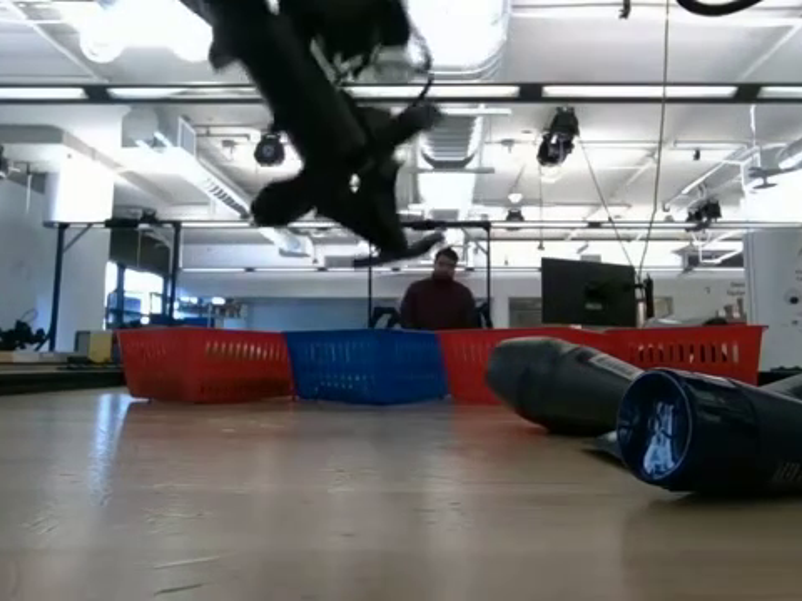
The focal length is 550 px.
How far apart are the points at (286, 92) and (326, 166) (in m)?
0.07
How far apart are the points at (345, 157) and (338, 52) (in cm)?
8.9
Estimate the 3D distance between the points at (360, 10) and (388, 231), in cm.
16.8
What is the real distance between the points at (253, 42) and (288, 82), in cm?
3.7
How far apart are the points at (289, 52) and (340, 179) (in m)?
0.10
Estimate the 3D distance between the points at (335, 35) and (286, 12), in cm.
3.8
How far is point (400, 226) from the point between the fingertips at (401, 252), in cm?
2.3
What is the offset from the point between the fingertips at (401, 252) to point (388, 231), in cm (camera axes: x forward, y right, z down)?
-2.1, -1.0, -1.6
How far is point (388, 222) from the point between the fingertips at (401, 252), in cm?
3.4
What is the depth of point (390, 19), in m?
0.43
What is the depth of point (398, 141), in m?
0.39
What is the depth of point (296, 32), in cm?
40.8
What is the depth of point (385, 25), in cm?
43.0
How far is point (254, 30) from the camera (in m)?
0.40
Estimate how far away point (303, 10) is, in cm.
42.4
